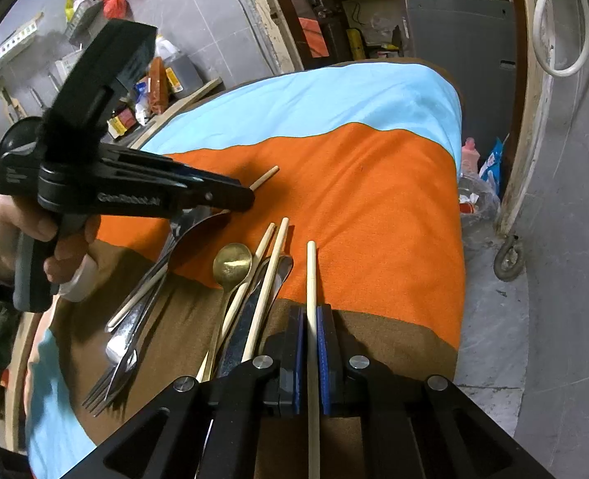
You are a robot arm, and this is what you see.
Relative to the surface at (404, 61), the surface at (234, 65) is further back by 0.388 m.
Taking depth into account, the surface at (404, 61) and the surface at (226, 453) are 0.371 m apart.
The distance from the camera to the surface at (484, 176) is 0.810 m.
The 3D distance between the surface at (484, 176) and the surface at (234, 65) comes to 1.023 m.
From the viewpoint of this photo, the surface at (216, 178) is 0.188 m away.
The range from the camera to the surface at (226, 453) is 0.040 m.
The range from the camera to the surface at (302, 437) is 0.085 m.
